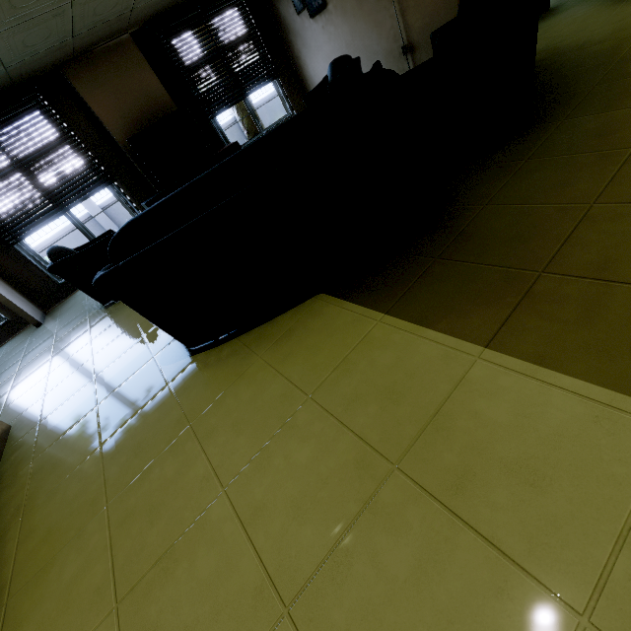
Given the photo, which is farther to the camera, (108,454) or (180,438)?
(108,454)

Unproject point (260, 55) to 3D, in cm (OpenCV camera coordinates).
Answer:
(-119, -566, 688)

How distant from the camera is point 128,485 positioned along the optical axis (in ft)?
5.07

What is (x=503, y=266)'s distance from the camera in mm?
1438

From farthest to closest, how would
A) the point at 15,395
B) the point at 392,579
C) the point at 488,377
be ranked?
the point at 15,395, the point at 488,377, the point at 392,579

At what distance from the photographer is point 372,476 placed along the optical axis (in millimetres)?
1042

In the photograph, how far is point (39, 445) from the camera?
2.26m

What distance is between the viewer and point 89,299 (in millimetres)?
4980

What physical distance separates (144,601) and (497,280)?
183 centimetres

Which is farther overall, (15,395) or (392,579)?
(15,395)

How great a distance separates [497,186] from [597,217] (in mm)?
659

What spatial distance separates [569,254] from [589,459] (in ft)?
2.86

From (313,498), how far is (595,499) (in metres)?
0.78

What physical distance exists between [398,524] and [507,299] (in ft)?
3.12

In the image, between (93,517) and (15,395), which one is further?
(15,395)

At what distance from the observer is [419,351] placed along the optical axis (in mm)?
1315

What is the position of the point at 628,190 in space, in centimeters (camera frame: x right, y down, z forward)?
(141, -56, 142)

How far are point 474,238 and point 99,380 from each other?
294 centimetres

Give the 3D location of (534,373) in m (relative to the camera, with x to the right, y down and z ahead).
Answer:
(0.72, 0.19, 1.04)

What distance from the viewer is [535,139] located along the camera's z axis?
212 centimetres

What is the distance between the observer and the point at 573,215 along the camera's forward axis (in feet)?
4.81

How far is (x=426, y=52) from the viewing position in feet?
17.1

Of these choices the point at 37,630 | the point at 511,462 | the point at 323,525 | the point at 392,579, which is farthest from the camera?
the point at 37,630
